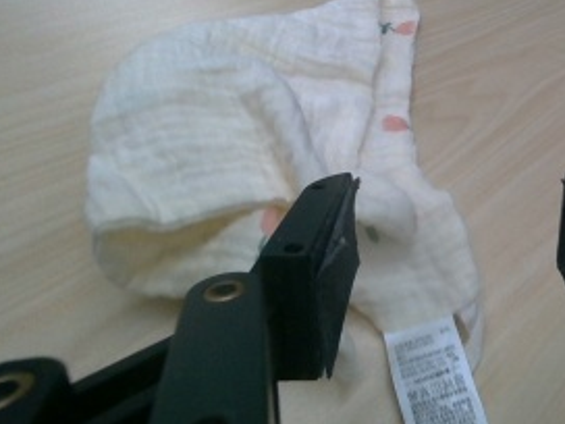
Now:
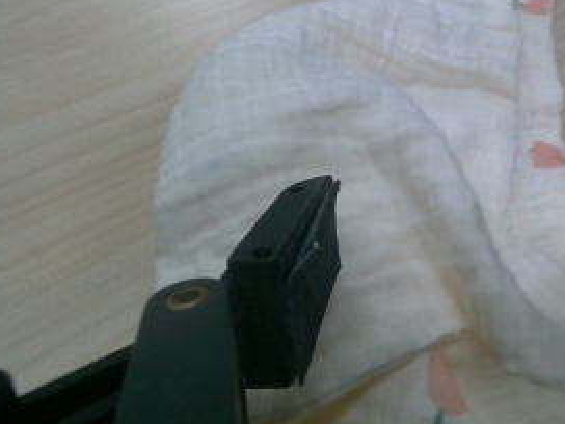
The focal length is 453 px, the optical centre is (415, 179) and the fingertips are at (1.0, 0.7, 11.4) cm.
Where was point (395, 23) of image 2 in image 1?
[281, 33]
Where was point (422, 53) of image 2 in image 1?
[299, 52]
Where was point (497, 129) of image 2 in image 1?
[354, 104]
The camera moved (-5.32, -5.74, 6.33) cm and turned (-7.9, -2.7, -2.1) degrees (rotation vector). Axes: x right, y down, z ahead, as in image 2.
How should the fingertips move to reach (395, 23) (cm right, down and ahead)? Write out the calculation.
Same point in image 1: (281, 33)
Lens distortion: small
With the camera's turn undone = (281, 33) rotated by (7.9, 2.7, 2.1) degrees = (304, -42)
Parallax in x = 304 - 395 = -91 px
Pixels from centre = 304 - 415 = -111 px
Depth = (focal length × move right - pixels from centre × move ahead) / parallax = (453 × (-5.32) - (-111) × 6.33) / (-91) = (-2409.96 - (-702.63)) / (-91) = -1707.33 / (-91) = 18.8 cm
Right of the camera = (x - centre x) × depth / focal length = (395 - 415) × 18.8 / 453 = -0.8 cm
Down from the camera = (y - centre y) × depth / focal length = (23 - 179) × 18.8 / 453 = -6.5 cm
From the fingertips = (right, down, depth) - fingertips = (-0.8, -6.5, 18.8) - (1.0, 0.7, 11.4) = (-1.8, -7.2, 7.4) cm
Would the fingertips close on that exact spot? no
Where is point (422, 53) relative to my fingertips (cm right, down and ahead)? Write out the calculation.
Same point in image 1: (299, 52)
Lens distortion: small
With the camera's turn undone = (299, 52) rotated by (7.9, 2.7, 2.1) degrees = (322, -21)
Parallax in x = 322 - 422 = -100 px
Pixels from centre = 322 - 415 = -93 px
Depth = (focal length × move right - pixels from centre × move ahead) / parallax = (453 × (-5.32) - (-93) × 6.33) / (-100) = (-2409.96 - (-588.69)) / (-100) = -1821.27 / (-100) = 18.2 cm
Right of the camera = (x - centre x) × depth / focal length = (422 - 415) × 18.2 / 453 = 0.3 cm
Down from the camera = (y - centre y) × depth / focal length = (53 - 179) × 18.2 / 453 = -5.1 cm
From the fingertips = (right, down, depth) - fingertips = (0.3, -5.1, 18.2) - (1.0, 0.7, 11.4) = (-0.7, -5.8, 6.8) cm
Would the fingertips close on that exact spot? no
